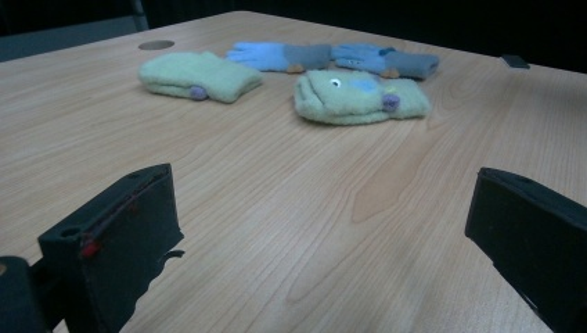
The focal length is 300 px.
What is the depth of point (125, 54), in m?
0.402
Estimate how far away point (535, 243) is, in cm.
6.9
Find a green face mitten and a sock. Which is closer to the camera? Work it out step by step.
Green face mitten: pixel (339, 97), depth ≈ 24.7 cm
Sock: pixel (272, 57), depth ≈ 36.0 cm
Comparison: 24.7 < 36.0
Closer to the camera: green face mitten
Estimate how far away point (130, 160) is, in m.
0.214
